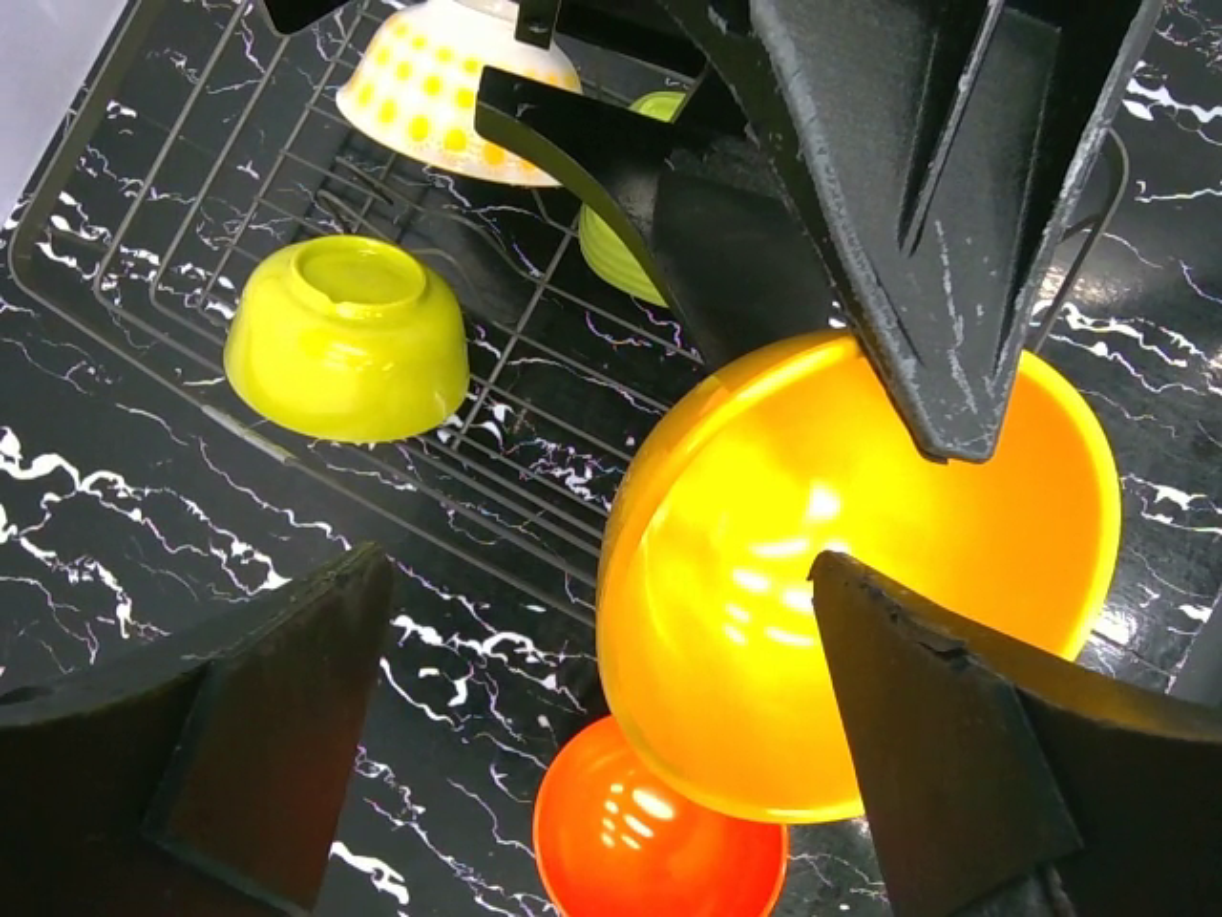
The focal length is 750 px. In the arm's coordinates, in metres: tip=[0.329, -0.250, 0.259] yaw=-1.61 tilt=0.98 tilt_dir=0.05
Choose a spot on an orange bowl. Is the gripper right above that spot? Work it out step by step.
Orange bowl: pixel (787, 459)
Spot straight below the gripper: (604, 562)
Gap right in the image: about 0.040 m
Gap up in the image: about 0.025 m
Image right, in the arm's axes = (cos(yaw), sin(yaw)) = (cos(-1.61), sin(-1.61)) = (-0.039, -0.999)
Image up, in the arm's axes = (-sin(yaw), cos(yaw)) = (0.999, -0.039)
Move = gap right * image right + gap up * image up = 0.040 * (-0.039, -0.999) + 0.025 * (0.999, -0.039) = (0.023, -0.041) m
Goal = tip + move = (0.329, -0.250) + (0.023, -0.041) = (0.352, -0.291) m
Length of the move = sqrt(0.023^2 + (-0.041)^2) = 0.047 m
Lined up (within 0.02 m)? 0.047 >= 0.02, so no
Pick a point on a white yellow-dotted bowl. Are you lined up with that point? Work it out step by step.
White yellow-dotted bowl: pixel (409, 96)
Spot straight below the gripper: (604, 562)
Gap right in the image: about -0.100 m
Gap up in the image: about 0.185 m
Image right, in the arm's axes = (cos(yaw), sin(yaw)) = (cos(-1.61), sin(-1.61)) = (-0.039, -0.999)
Image up, in the arm's axes = (-sin(yaw), cos(yaw)) = (0.999, -0.039)
Move = gap right * image right + gap up * image up = -0.100 * (-0.039, -0.999) + 0.185 * (0.999, -0.039) = (0.189, 0.093) m
Goal = tip + move = (0.329, -0.250) + (0.189, 0.093) = (0.518, -0.157) m
Length of the move = sqrt(0.189^2 + 0.093^2) = 0.211 m
Lined up (within 0.02 m)? 0.211 >= 0.02, so no
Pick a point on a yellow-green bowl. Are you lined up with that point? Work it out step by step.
Yellow-green bowl: pixel (346, 348)
Spot straight below the gripper: (604, 562)
Gap right in the image: about -0.128 m
Gap up in the image: about 0.083 m
Image right, in the arm's axes = (cos(yaw), sin(yaw)) = (cos(-1.61), sin(-1.61)) = (-0.039, -0.999)
Image up, in the arm's axes = (-sin(yaw), cos(yaw)) = (0.999, -0.039)
Move = gap right * image right + gap up * image up = -0.128 * (-0.039, -0.999) + 0.083 * (0.999, -0.039) = (0.088, 0.125) m
Goal = tip + move = (0.329, -0.250) + (0.088, 0.125) = (0.417, -0.125) m
Length of the move = sqrt(0.088^2 + 0.125^2) = 0.153 m
Lined up (within 0.02 m)? 0.153 >= 0.02, so no
